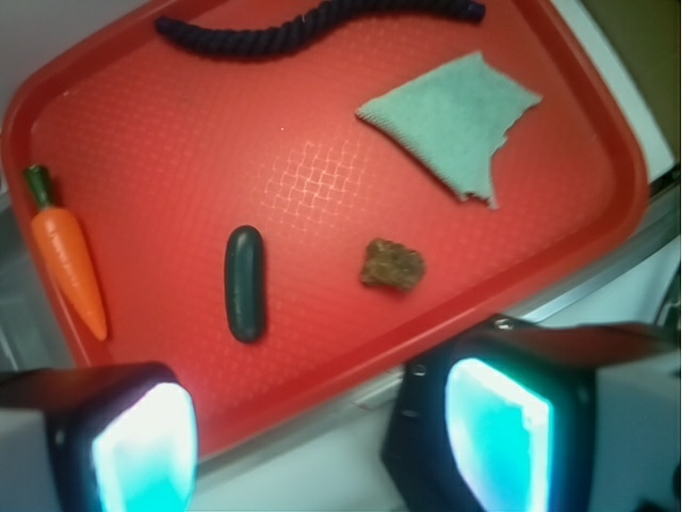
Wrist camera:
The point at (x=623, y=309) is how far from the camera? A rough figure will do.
24 centimetres
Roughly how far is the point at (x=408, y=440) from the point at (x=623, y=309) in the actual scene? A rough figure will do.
18 centimetres
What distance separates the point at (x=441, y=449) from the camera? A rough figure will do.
21 centimetres
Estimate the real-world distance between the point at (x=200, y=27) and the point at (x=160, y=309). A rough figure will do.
21 centimetres
